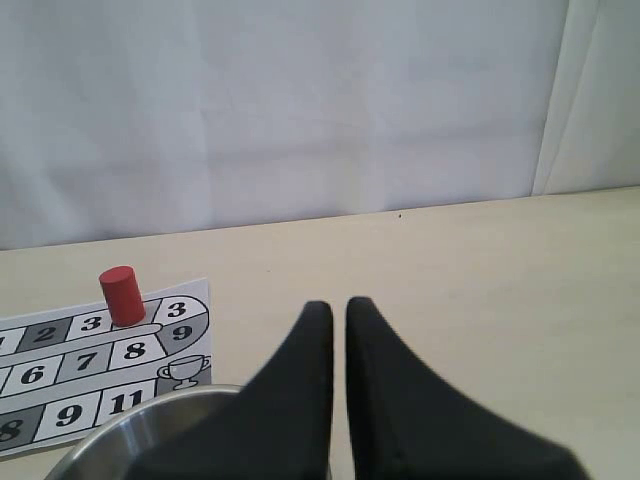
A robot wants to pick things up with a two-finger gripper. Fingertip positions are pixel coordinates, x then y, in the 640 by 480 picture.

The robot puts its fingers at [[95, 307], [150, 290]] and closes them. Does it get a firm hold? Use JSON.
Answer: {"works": true}

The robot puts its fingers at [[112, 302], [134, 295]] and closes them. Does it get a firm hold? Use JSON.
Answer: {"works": false, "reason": "too_narrow"}

